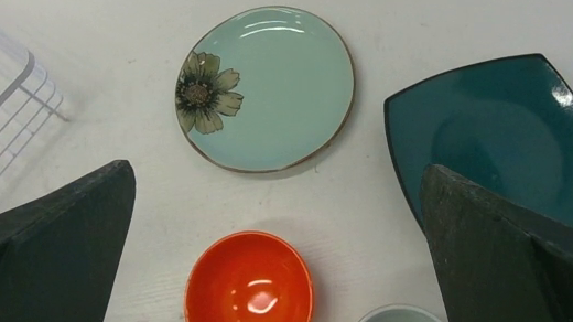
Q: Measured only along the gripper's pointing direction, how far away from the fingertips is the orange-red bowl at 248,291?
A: approximately 7.2 cm
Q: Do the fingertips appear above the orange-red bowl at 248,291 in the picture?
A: yes
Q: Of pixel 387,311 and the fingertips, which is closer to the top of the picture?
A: the fingertips
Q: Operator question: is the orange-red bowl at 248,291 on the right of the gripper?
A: no
